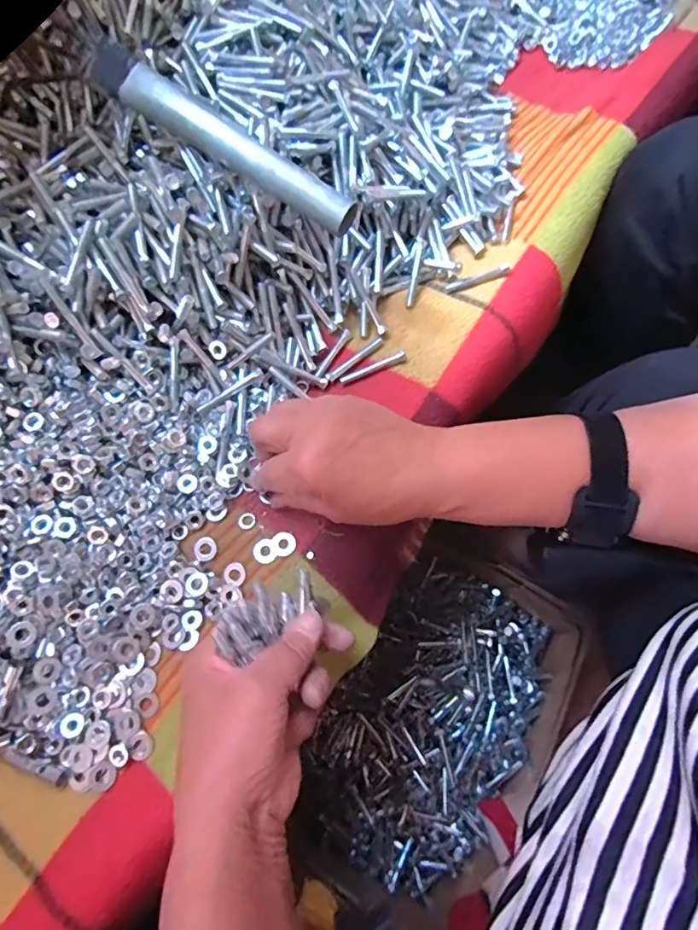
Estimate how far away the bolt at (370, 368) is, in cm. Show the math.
Endpoints: (339, 382), (406, 355)
True size ≈ 5.9 cm
Size in pixels = √((406 - 339)² + (382 - 355)²) = 72 px
Focal length ≈ 490 px
Depth = focal length · true size / size in pixels = 490 · 5.9 / 72 = 40.2 cm
